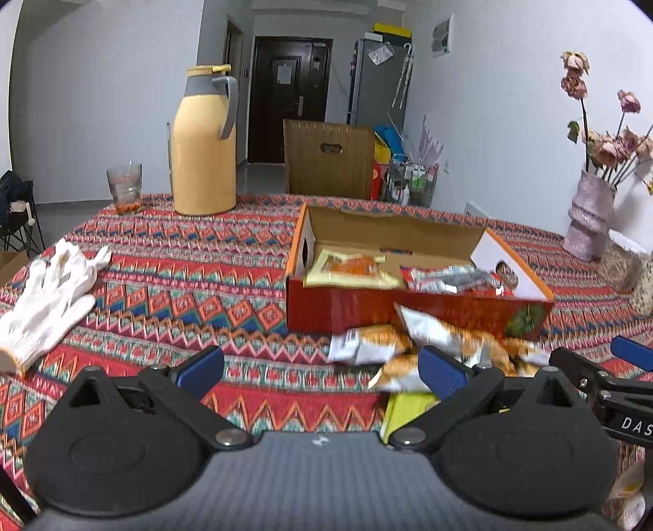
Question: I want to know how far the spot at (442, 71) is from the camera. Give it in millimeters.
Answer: ~1806 mm.

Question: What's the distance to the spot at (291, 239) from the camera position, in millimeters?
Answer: ~524 mm.

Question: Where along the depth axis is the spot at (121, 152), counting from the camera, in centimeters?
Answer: ~237 cm.

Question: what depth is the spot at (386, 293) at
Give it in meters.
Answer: ~0.29 m.

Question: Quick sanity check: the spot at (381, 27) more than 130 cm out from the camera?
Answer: Yes.

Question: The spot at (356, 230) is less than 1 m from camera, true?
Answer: Yes.

